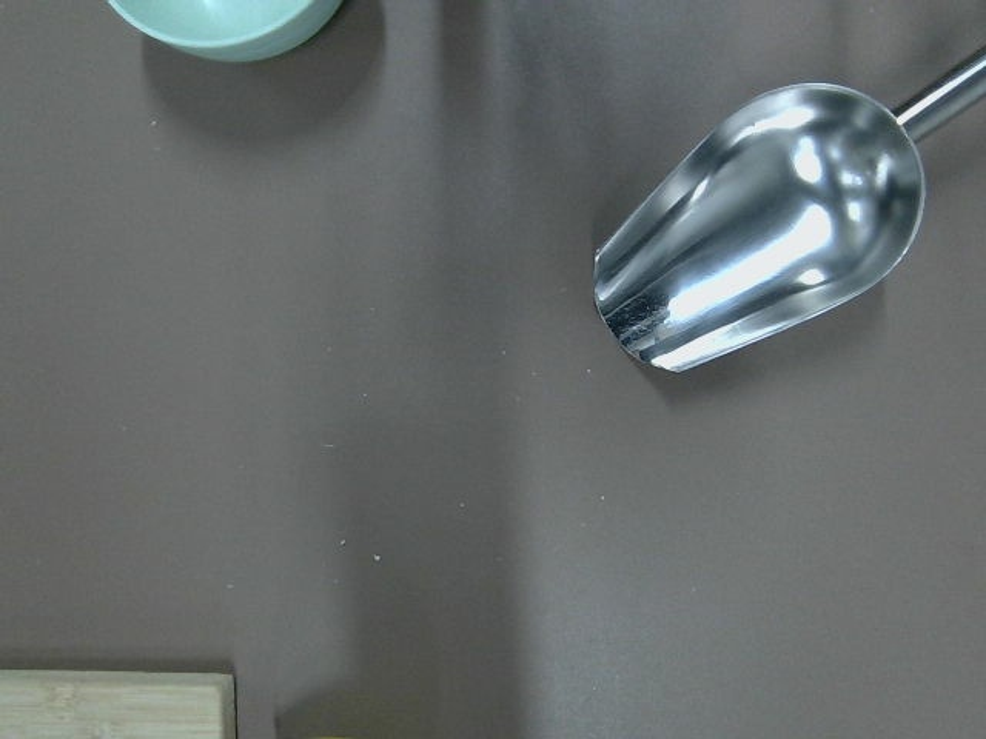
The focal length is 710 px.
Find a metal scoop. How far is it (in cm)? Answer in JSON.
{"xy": [761, 230], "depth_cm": 32.7}
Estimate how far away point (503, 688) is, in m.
0.357
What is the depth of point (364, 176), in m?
0.375
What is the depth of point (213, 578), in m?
0.374
